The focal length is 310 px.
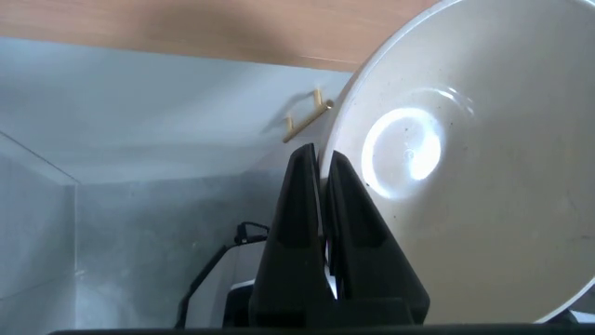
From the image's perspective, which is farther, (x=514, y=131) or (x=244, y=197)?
(x=244, y=197)

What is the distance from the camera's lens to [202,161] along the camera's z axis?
2.111ft

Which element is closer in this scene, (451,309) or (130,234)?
(451,309)

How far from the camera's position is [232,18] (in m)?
0.21

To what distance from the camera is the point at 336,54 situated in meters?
0.27

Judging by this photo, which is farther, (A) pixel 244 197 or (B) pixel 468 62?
(A) pixel 244 197

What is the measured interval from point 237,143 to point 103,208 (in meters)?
0.52

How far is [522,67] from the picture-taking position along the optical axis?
15.3 cm

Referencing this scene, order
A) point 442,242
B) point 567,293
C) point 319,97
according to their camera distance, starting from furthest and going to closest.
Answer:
point 319,97 → point 442,242 → point 567,293

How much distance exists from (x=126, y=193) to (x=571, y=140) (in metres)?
0.93

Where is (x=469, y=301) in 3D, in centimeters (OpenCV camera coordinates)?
(9.0, 6.7, 15.8)

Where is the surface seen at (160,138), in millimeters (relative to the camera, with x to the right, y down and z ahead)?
(-200, -49, 443)

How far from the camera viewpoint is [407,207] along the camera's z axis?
7.27 inches

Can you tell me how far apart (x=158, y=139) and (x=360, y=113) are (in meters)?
0.38

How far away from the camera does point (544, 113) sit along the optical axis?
15.9 cm

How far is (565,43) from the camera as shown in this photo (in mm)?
139

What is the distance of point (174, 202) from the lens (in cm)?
89.1

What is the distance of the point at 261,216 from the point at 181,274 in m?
0.29

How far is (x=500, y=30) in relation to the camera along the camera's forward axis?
0.14 meters

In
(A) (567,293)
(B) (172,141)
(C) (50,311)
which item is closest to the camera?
(A) (567,293)

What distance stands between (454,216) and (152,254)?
0.86 metres

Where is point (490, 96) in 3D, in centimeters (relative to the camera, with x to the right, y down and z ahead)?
(10.6, -4.2, 16.6)

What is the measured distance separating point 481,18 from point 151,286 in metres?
0.95
